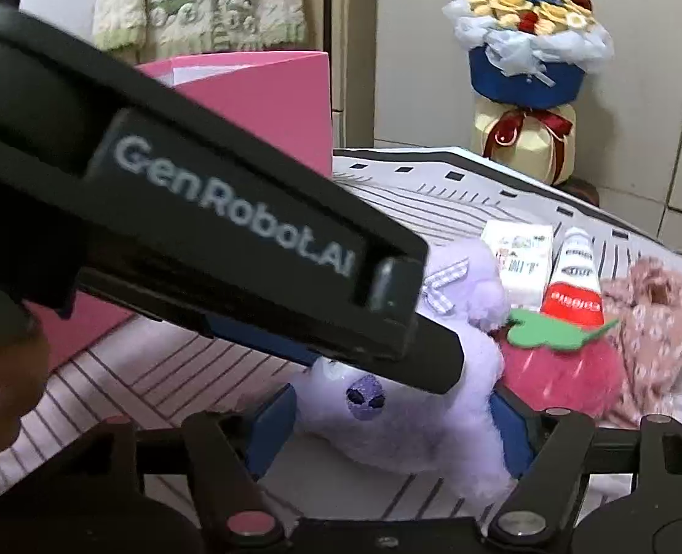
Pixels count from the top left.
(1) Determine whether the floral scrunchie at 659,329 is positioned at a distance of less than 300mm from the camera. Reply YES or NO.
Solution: YES
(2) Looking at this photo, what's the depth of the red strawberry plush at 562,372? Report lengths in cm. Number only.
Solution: 15.6
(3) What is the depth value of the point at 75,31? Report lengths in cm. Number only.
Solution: 124.3
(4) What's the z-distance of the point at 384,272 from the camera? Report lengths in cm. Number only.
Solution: 6.7
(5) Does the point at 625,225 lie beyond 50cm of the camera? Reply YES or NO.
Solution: NO
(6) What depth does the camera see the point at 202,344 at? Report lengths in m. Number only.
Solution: 0.222
